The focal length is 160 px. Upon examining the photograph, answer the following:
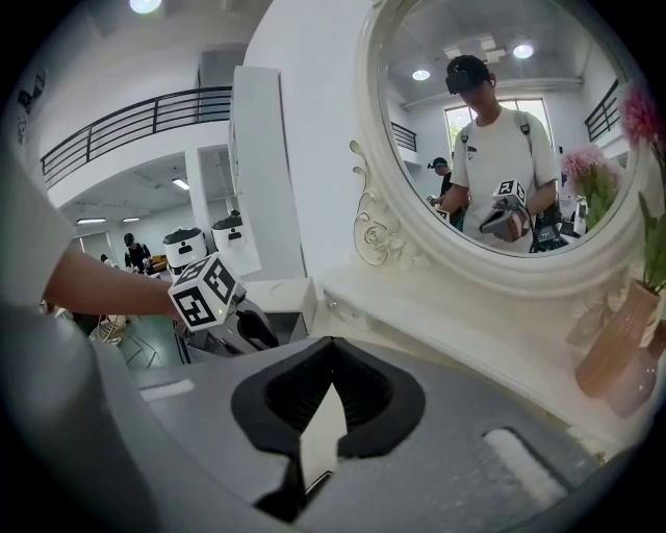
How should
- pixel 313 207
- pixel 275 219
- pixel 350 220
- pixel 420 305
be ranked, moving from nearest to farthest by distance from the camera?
pixel 420 305, pixel 350 220, pixel 313 207, pixel 275 219

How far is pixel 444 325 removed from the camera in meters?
0.199

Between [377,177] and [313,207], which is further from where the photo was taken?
[313,207]

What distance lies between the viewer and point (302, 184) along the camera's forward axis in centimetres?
67.1

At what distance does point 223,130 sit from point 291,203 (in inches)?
107.41

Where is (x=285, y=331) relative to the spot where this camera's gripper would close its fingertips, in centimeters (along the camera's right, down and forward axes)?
(-10.1, 10.9, 22.7)

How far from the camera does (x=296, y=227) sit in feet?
2.816

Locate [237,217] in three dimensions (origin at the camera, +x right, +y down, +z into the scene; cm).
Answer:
(-128.5, -59.0, 190.2)

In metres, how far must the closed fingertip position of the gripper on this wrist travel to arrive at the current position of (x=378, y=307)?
0.188

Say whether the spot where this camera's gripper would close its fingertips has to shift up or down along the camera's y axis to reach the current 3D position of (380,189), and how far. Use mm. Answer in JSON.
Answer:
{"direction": "up", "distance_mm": 200}

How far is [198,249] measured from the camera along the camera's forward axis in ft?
5.362

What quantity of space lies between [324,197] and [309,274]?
514mm

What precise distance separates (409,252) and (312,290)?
26.3cm

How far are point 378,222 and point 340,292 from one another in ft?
0.579

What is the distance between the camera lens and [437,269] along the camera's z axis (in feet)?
0.841

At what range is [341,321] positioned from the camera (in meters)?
0.366

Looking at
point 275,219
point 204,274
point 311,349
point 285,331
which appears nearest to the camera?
point 311,349

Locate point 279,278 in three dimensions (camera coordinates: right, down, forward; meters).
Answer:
(-0.305, 0.102, 0.870)

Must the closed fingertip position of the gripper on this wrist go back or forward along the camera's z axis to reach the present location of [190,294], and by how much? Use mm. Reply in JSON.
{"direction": "forward", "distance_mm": 45}

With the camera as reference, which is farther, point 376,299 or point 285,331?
point 285,331

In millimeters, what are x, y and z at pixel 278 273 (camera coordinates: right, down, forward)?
(-307, 71, 859)

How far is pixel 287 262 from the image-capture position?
880 mm

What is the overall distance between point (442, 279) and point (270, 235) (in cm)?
77.2

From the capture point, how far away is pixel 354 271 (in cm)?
41.9

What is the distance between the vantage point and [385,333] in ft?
1.022

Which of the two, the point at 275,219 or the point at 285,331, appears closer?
the point at 285,331

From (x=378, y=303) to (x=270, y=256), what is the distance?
68.7 centimetres
